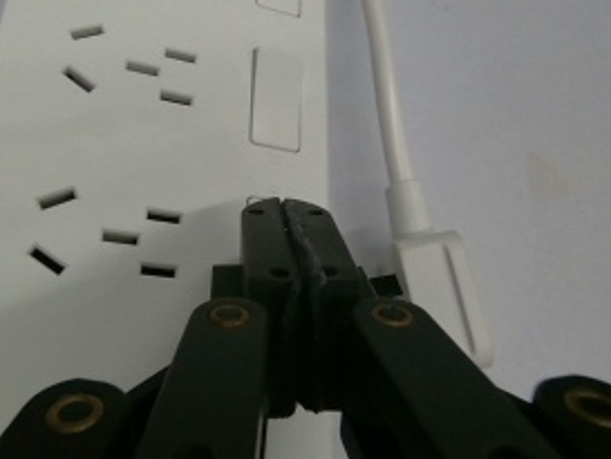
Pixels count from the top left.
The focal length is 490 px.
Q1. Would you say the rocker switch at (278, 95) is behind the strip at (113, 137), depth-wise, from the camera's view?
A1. yes

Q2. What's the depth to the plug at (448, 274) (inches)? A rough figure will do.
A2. 5 inches

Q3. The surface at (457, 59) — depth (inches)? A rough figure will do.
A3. 8 inches

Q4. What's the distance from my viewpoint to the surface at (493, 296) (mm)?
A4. 177 millimeters

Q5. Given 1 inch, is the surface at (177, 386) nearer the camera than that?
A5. no

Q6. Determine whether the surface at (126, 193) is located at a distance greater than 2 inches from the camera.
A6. yes

